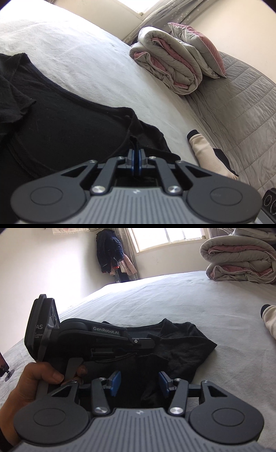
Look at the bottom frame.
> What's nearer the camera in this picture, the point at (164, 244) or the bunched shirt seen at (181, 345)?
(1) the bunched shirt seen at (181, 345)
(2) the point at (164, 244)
1
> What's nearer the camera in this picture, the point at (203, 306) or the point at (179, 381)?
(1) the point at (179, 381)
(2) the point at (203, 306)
1
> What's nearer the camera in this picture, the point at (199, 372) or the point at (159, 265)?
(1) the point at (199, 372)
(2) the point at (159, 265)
1
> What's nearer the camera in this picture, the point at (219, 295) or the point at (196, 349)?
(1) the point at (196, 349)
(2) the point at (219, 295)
1
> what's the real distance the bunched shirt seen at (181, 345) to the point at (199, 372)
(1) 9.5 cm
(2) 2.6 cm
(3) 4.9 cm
3
